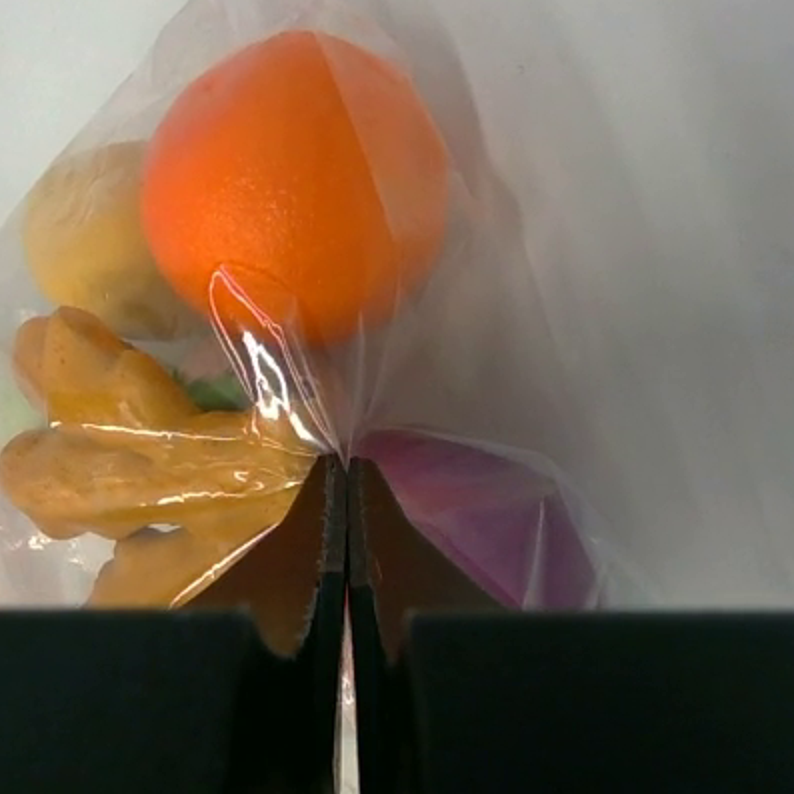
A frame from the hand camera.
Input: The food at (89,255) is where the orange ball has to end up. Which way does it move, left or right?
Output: left
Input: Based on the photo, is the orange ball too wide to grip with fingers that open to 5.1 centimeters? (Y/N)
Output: Y.
